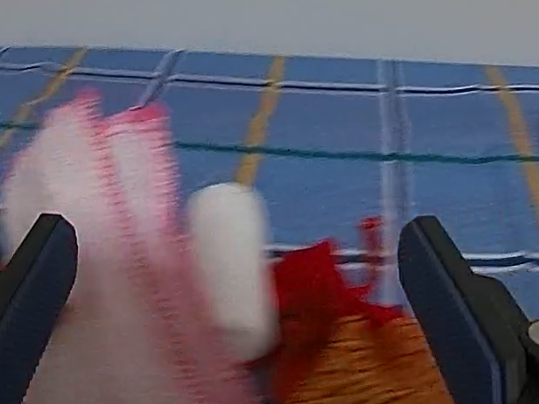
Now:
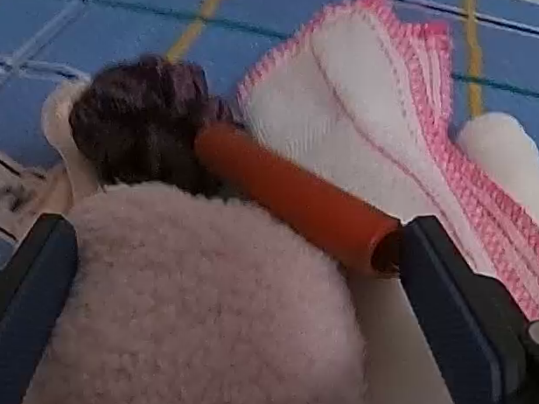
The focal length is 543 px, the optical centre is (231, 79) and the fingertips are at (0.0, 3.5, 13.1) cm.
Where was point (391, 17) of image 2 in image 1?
[99, 109]
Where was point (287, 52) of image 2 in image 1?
[28, 151]
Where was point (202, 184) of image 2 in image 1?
out of view
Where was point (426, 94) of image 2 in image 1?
[118, 177]
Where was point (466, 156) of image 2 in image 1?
[183, 227]
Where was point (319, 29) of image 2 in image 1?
[43, 128]
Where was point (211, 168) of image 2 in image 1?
out of view
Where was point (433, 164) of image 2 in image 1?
[105, 241]
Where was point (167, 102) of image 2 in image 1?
out of view
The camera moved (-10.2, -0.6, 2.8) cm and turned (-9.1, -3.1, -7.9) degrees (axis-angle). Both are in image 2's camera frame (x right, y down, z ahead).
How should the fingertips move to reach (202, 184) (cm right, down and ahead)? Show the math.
Match in image 1: out of view, so can't triangulate
Depth by eye: about 17.1 cm
Right of the camera = (x - centre x) * depth / focal length = (202 - 231) * 17.1 / 543 = -0.9 cm
Down from the camera = (y - centre y) * depth / focal length = (184 - 79) * 17.1 / 543 = 3.3 cm
From the fingertips = (right, down, depth) - fingertips = (-0.9, 3.3, 17.1) - (0.0, 3.5, 13.1) = (-0.9, -0.2, 4.0) cm
Between the fingers? no
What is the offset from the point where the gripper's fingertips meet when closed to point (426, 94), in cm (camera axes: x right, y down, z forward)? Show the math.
Match in image 1: (118, 177)
Lens distortion: small
Without the rotation = (118, 177) rotated by (9.1, 3.1, 7.9) degrees = (143, 75)
Disparity in x = 143 - 426 = -283 px
Pixels from centre = 143 - 231 = -88 px
Depth = (focal length * move right - pixels from centre * move ahead) / disparity = (543 * (-10.2) - (-88) * 2.8) / (-283) = (-5538.6 - (-246.4)) / (-283) = -5292.2 / (-283) = 18.7 cm
Right of the camera: about 7.0 cm
Down from the camera: about 0.6 cm
From the fingertips = (right, down, depth) - fingertips = (7.0, 0.6, 18.7) - (0.0, 3.5, 13.1) = (7.0, -2.9, 5.6) cm
Between the fingers? no
